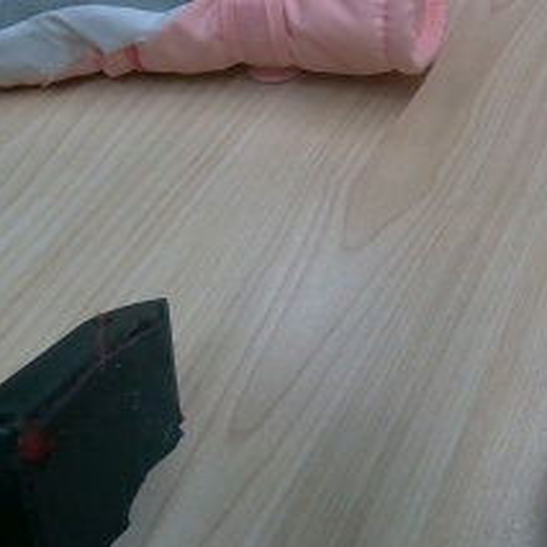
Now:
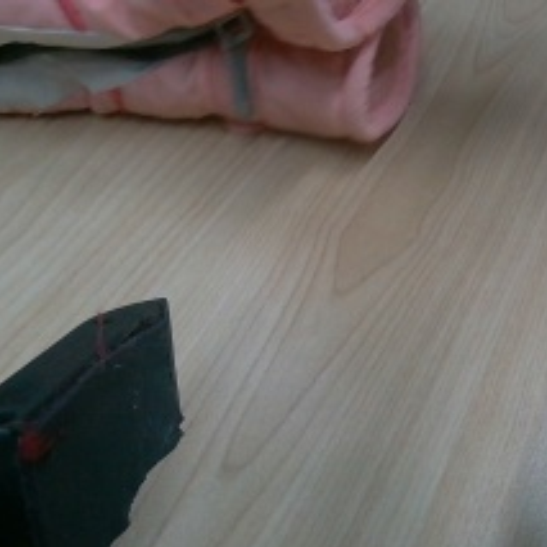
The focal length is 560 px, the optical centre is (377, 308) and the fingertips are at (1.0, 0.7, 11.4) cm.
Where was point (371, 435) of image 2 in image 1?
[383, 397]
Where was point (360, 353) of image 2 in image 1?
[371, 311]
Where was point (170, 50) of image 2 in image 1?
out of view
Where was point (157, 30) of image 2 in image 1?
out of view
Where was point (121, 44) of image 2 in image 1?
out of view
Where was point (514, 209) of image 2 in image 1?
[535, 156]
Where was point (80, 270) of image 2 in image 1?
[81, 231]
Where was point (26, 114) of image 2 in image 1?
[34, 85]
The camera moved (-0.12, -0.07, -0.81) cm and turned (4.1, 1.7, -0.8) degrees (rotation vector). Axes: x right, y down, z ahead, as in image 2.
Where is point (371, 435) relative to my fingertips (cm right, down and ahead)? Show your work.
In image 1: (383, 397)
Lens distortion: small
With the camera's turn undone = (383, 397) rotated by (-4.1, -1.7, 0.8) degrees = (365, 439)
Shift in x = 365 - 371 = -6 px, too small to triangulate
Estimated depth ≈ 13.7 cm
Right of the camera = (x - centre x) × depth / focal length = (371 - 377) × 13.7 / 560 = -0.1 cm
Down from the camera = (y - centre y) × depth / focal length = (435 - 308) × 13.7 / 560 = 3.1 cm
Offset = (right, down, depth) - fingertips = (-0.1, 3.1, 13.7) - (1.0, 0.7, 11.4) = (-1.1, 2.4, 2.3) cm
Would the fingertips close on that exact spot? no
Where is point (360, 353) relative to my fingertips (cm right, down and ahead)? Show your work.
In image 1: (371, 311)
Lens distortion: small
With the camera's turn undone = (371, 311) rotated by (-4.1, -1.7, 0.8) degrees = (354, 351)
Shift in x = 354 - 360 = -6 px, too small to triangulate
Estimated depth ≈ 15.2 cm
Right of the camera = (x - centre x) × depth / focal length = (360 - 377) × 15.2 / 560 = -0.5 cm
Down from the camera = (y - centre y) × depth / focal length = (353 - 308) × 15.2 / 560 = 1.2 cm
Offset = (right, down, depth) - fingertips = (-0.5, 1.2, 15.2) - (1.0, 0.7, 11.4) = (-1.5, 0.5, 3.8) cm
Would the fingertips close on that exact spot? no
